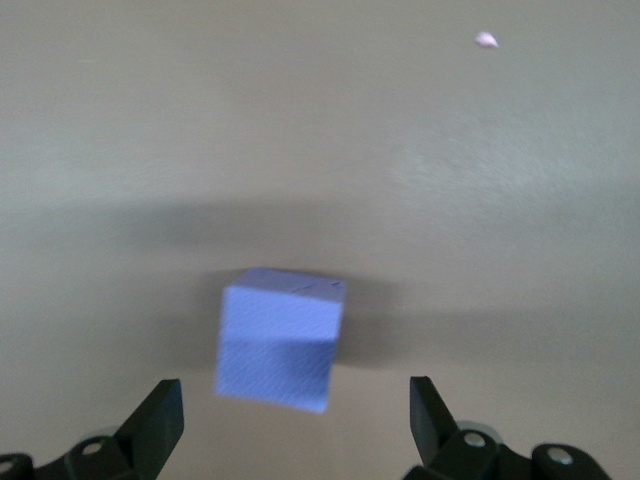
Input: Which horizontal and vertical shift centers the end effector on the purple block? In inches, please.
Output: Left: 0.4 inches, then up: 0.2 inches.
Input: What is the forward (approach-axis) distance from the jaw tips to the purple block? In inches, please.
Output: Roughly 1.3 inches.
